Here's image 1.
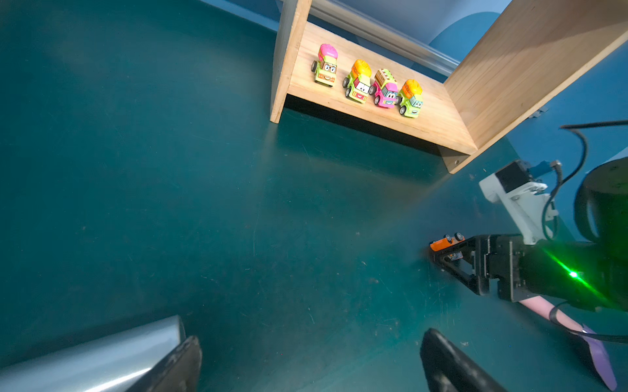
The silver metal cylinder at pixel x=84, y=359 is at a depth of 13.4 centimetres.
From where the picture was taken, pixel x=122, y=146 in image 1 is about 23.7 centimetres away.
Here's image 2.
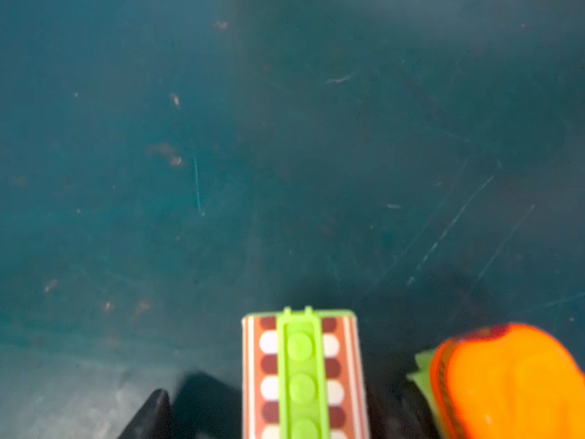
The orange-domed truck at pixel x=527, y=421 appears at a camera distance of 7.0 centimetres.
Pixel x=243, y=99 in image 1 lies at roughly 33.6 centimetres from the camera.
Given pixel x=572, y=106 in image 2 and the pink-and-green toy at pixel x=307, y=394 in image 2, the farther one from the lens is pixel x=572, y=106 in image 2.
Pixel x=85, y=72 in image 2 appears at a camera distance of 13.9 centimetres.
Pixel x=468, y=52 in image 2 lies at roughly 14.2 centimetres from the camera.
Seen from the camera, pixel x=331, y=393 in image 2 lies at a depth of 7.0 centimetres.
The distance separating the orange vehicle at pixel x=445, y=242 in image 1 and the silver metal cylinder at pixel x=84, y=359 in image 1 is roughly 39.1 centimetres.
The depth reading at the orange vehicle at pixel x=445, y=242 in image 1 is 32.4 centimetres.
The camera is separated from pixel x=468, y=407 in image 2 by 7.3 centimetres.
